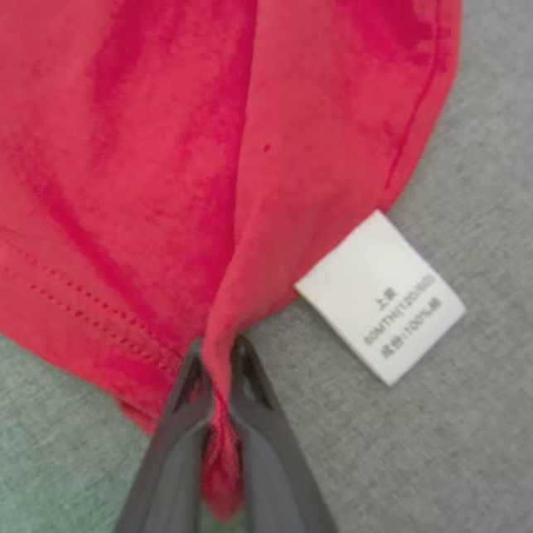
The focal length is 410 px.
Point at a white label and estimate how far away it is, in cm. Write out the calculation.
Location: (390, 307)
Endpoints: (336, 247), (429, 349)
Span in pixels = sqrt((429 - 336)^2 + (349 - 247)^2) = 138 px
Real span ≈ 3.0 cm
Depth = focal length * real span / span in pixels = 410 * 3.0 / 138 = 8.9 cm
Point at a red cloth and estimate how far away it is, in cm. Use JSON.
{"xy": [118, 156], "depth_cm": 9.6}
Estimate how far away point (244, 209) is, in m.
0.092
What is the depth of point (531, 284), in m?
0.092
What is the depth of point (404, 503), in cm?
8.1
